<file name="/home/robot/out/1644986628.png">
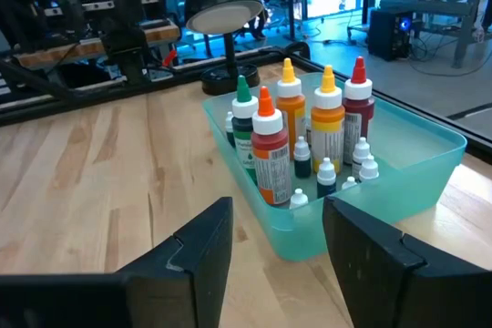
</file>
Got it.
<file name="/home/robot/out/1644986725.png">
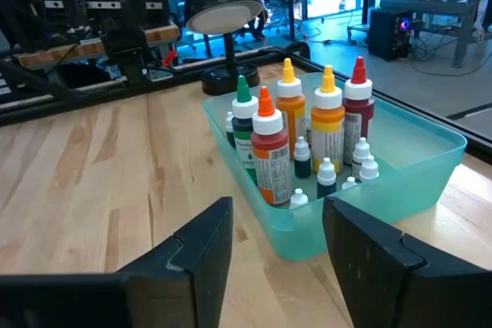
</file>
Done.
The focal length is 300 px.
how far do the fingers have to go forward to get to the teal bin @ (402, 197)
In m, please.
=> 0.128 m
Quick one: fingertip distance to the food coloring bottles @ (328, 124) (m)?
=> 0.211 m
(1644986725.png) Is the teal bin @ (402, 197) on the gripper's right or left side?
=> right
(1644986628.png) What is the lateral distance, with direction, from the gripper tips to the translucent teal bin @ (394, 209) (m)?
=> right by 0.108 m
